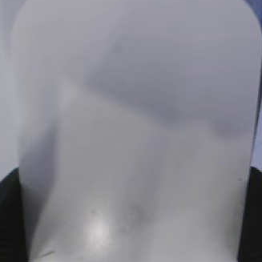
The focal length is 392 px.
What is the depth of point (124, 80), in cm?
10.0
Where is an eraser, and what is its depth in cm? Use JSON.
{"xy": [135, 131], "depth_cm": 10.3}
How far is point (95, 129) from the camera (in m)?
0.10
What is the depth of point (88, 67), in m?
0.10
